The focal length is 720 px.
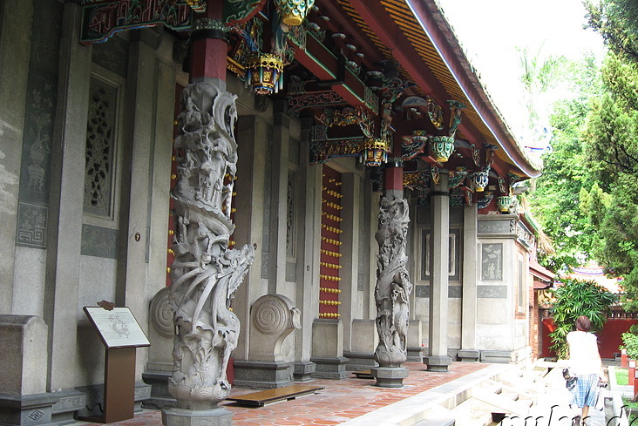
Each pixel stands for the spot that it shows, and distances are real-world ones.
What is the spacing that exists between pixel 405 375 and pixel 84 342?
491 cm

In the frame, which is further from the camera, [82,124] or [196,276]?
[82,124]

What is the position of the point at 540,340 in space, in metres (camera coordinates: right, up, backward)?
(8.21, -4.71, -26.91)

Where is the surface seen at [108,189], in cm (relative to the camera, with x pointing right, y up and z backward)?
(-205, 23, -701)

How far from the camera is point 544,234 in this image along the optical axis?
84.9ft

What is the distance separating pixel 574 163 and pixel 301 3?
82.6ft

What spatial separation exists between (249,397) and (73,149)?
129 inches

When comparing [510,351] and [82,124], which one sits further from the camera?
[510,351]

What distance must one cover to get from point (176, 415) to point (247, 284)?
13.6ft

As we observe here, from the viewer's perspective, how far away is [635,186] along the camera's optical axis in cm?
1177

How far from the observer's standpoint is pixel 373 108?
30.9 ft

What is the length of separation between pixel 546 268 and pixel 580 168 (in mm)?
4273

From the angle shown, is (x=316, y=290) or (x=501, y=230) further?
(x=501, y=230)

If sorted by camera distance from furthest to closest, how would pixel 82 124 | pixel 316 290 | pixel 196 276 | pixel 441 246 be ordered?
pixel 441 246 > pixel 316 290 > pixel 82 124 > pixel 196 276

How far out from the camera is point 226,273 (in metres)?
5.53

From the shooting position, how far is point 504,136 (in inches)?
501

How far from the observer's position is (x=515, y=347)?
16699mm

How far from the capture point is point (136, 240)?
717 cm

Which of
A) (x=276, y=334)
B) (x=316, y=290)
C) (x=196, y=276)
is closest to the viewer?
(x=196, y=276)

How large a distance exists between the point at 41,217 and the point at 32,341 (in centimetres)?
118

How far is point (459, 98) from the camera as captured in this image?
1000cm

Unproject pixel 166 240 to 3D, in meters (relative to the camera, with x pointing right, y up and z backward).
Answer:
(-1.64, -0.30, -7.72)

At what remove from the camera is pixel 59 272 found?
20.0 feet
